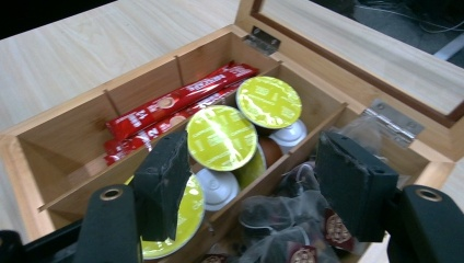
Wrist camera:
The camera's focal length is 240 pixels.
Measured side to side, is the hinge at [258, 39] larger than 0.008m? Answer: Yes
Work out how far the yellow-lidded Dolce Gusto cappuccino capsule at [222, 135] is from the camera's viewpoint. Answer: 0.175m
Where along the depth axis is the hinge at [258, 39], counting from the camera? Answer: 0.243m
